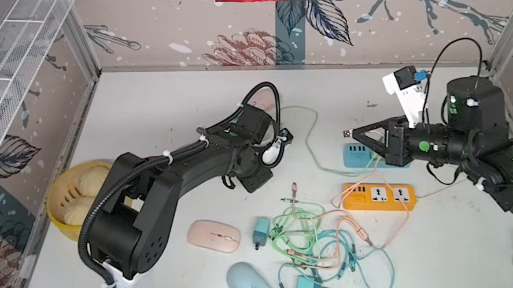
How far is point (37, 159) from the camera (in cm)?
101.2
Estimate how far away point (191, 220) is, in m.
0.93
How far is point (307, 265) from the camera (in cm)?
85.6
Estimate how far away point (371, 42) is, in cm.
122.1
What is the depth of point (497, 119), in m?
0.55
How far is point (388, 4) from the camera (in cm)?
113.4
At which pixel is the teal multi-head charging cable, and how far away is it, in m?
(314, 265), 0.855 m
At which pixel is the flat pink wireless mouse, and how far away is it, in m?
(205, 234), 0.897 m
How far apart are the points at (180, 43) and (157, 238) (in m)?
0.78
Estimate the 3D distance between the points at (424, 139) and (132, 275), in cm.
43.7
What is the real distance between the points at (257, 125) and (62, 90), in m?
0.63
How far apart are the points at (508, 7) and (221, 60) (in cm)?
80.9
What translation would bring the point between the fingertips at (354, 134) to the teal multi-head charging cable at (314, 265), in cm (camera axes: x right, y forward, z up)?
-5.3, 14.5, -27.8
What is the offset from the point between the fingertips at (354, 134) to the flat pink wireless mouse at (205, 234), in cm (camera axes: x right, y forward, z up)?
-28.2, 18.7, -22.7
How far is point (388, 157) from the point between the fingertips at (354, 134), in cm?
9.1
